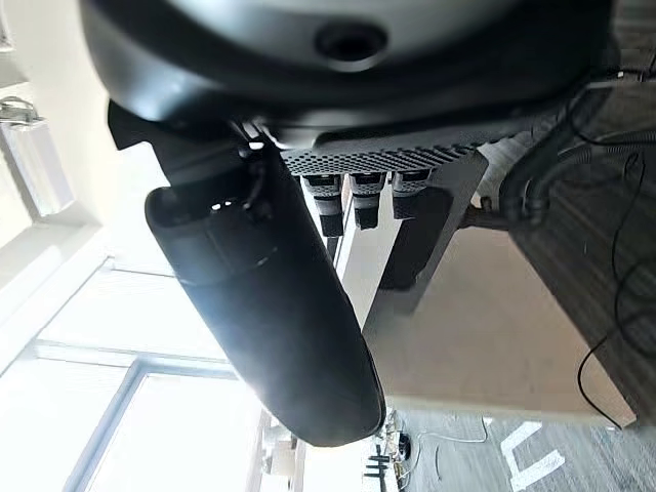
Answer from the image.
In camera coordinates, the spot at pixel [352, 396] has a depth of 3.2 inches.
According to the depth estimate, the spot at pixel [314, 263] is 2.8 inches from the camera.
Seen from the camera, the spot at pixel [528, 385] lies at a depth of 29.0 inches.
